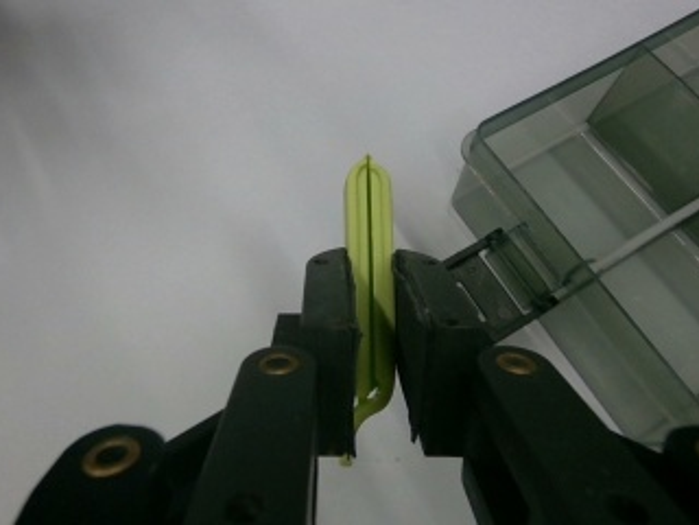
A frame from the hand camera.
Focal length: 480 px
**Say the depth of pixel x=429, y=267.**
90 mm.

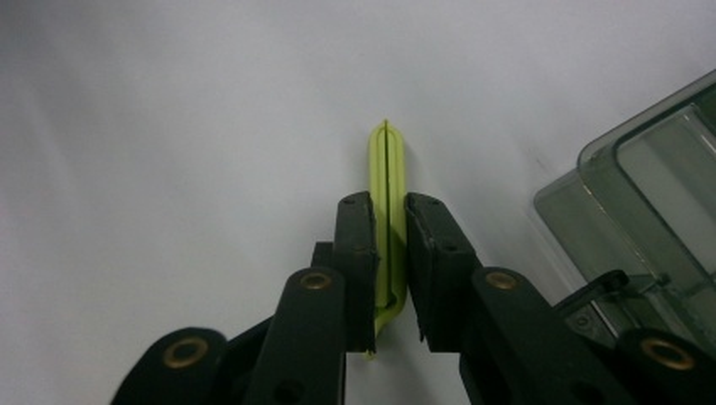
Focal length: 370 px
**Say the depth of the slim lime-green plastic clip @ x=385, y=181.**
89 mm.

